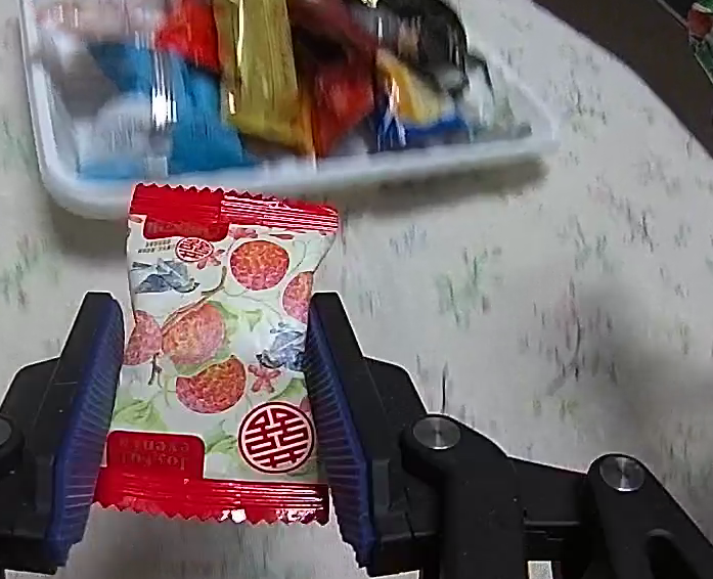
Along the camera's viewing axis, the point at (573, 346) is 27.8 cm out.
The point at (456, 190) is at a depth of 31.8 cm.
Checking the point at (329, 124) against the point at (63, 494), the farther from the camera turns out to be the point at (329, 124).
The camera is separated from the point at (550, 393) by 25.8 cm.
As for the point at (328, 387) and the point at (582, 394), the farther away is the point at (582, 394).
